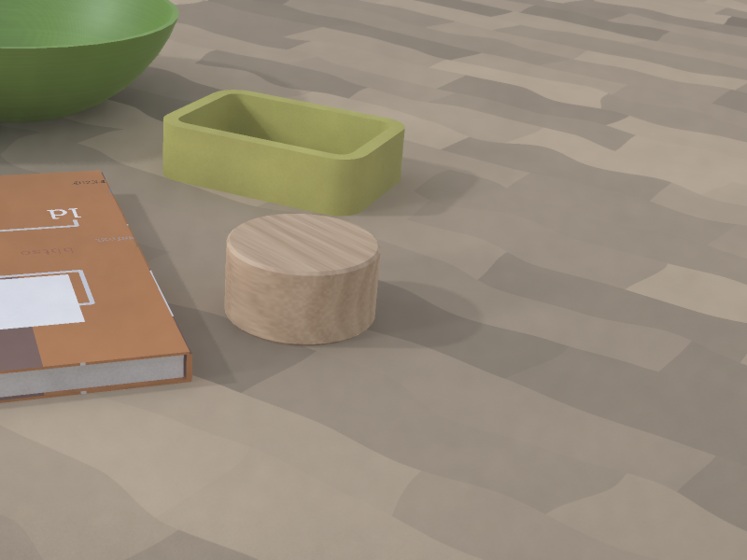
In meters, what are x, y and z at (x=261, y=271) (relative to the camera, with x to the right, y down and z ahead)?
(-0.039, -0.003, 0.441)

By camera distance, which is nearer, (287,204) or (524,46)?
(287,204)

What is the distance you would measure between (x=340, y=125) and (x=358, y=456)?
0.272 meters

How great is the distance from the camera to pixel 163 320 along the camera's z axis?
435mm

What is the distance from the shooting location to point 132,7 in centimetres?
73.1

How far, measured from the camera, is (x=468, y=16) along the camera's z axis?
0.972 m

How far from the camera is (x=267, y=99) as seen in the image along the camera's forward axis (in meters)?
0.634

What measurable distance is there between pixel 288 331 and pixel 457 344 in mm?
63

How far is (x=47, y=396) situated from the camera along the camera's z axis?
404 millimetres

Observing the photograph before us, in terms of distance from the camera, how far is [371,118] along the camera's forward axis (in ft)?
2.026

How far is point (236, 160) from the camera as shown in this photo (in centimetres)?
57.6

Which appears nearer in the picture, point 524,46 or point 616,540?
point 616,540

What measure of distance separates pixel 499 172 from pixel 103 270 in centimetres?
24.4

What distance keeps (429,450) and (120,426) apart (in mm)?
97

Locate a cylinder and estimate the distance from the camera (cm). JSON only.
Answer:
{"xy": [302, 278], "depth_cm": 43.8}

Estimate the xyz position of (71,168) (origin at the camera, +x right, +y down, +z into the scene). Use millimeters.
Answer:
(-145, -53, 599)

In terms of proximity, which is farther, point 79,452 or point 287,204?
point 287,204

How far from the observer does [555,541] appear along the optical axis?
354mm
